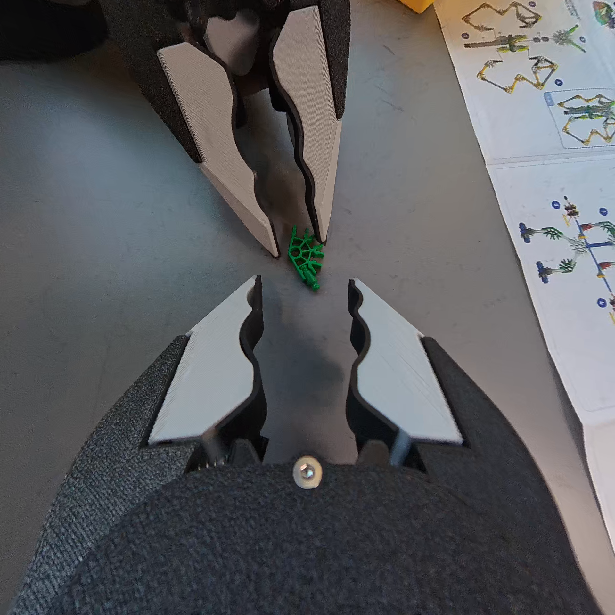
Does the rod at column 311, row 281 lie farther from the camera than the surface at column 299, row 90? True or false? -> true
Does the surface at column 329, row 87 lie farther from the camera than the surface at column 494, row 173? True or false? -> false
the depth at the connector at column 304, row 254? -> 17.1 centimeters
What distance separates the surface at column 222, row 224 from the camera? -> 17.4 centimeters
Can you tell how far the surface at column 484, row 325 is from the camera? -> 17.1 centimeters
